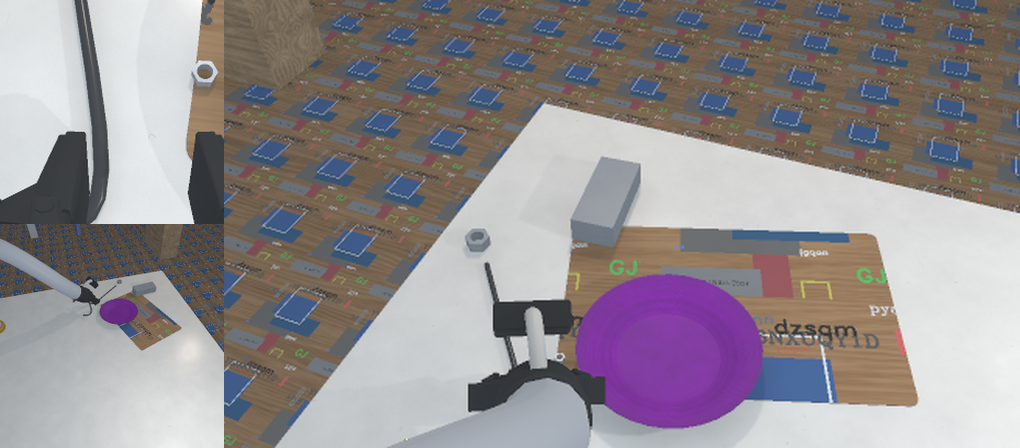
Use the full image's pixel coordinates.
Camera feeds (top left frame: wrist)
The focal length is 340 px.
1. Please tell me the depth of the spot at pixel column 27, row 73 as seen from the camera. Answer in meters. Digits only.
0.155
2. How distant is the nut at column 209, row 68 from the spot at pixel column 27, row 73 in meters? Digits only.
0.082
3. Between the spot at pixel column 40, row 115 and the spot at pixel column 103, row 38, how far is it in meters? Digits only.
0.046
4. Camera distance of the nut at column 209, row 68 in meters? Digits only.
0.140
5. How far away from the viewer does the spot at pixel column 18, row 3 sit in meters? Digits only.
0.168
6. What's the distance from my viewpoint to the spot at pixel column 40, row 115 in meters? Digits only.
0.148
